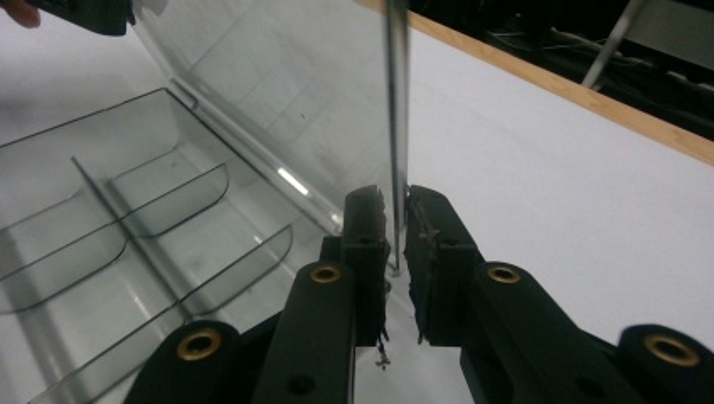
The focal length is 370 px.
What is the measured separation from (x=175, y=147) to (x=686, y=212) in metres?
0.339

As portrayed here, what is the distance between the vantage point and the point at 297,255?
0.192 meters

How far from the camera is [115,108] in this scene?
19.8 centimetres

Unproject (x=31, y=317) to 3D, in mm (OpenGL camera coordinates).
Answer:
(-147, -52, -165)

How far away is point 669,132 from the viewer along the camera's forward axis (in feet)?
1.076

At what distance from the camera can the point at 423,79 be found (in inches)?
12.79

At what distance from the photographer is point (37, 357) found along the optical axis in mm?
154

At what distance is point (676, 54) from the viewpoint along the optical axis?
1.315 m

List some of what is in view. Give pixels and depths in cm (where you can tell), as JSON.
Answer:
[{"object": "lid", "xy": [287, 91]}, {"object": "divided tray", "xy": [127, 244], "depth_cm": 18.9}]

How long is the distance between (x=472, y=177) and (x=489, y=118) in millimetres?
73

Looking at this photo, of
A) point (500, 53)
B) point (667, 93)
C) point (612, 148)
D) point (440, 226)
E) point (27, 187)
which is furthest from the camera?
point (667, 93)

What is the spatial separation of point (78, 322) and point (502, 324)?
0.611 ft

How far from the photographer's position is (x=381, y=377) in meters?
0.159

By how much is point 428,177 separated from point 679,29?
160.6 cm

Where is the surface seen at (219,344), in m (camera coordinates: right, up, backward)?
(-0.022, -0.023, -0.059)

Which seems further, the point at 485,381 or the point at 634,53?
the point at 634,53

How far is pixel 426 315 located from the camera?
0.272 ft

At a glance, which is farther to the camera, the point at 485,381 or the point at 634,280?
the point at 634,280
